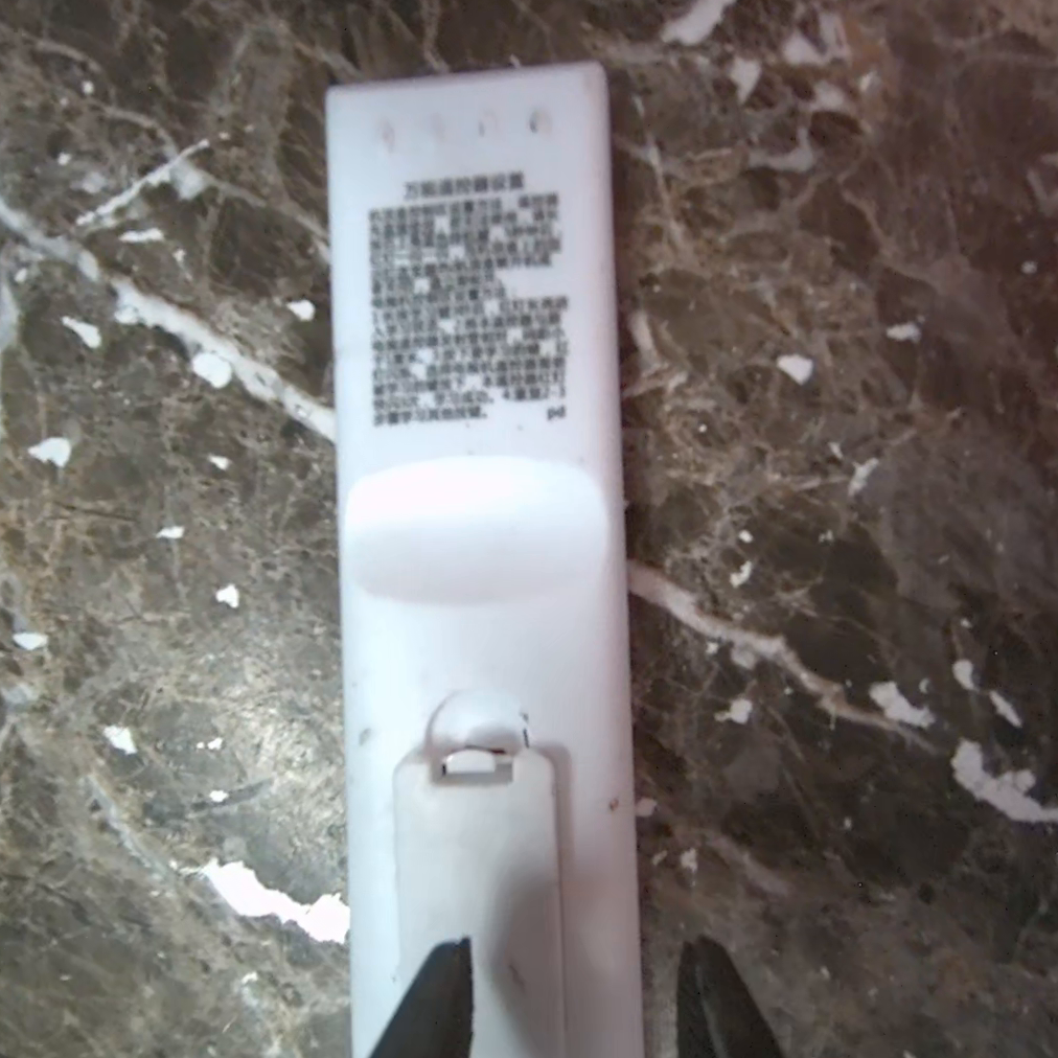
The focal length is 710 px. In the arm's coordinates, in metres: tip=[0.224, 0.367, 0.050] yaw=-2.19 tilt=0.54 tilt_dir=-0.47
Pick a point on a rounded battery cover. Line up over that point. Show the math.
Rounded battery cover: at (481, 864)
Where the gripper would land: (571, 931)
Gap right in the picture ≈ -0.013 m
Gap up in the picture ≈ 0.010 m
Picture right, in the arm's axes = (cos(yaw), sin(yaw)) = (cos(-2.19), sin(-2.19)) = (-0.580, -0.814)
Picture up, in the arm's axes = (-sin(yaw), cos(yaw)) = (0.814, -0.580)
Move = gap right * picture right + gap up * picture up = -0.013 * (-0.580, -0.814) + 0.010 * (0.814, -0.580) = (0.016, 0.005) m
New position = tip + move = (0.224, 0.367) + (0.016, 0.005) = (0.240, 0.372) m
Length of the move = sqrt(0.016^2 + 0.005^2) = 0.017 m
Already lined up (within 0.02 m)? 0.017 < 0.02, so yes
